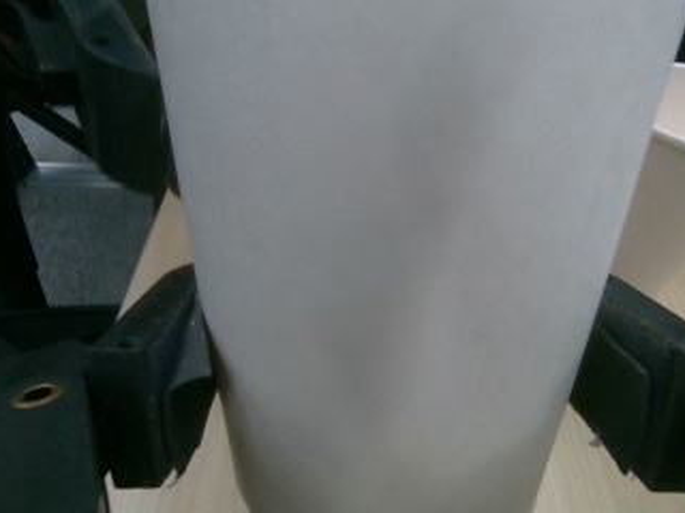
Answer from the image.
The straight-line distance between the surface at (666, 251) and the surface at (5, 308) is 0.554 m.
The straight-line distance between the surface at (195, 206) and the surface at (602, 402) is 0.074 m.
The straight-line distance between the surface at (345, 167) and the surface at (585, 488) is 0.203 m.
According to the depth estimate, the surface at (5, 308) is 0.463 m from the camera.
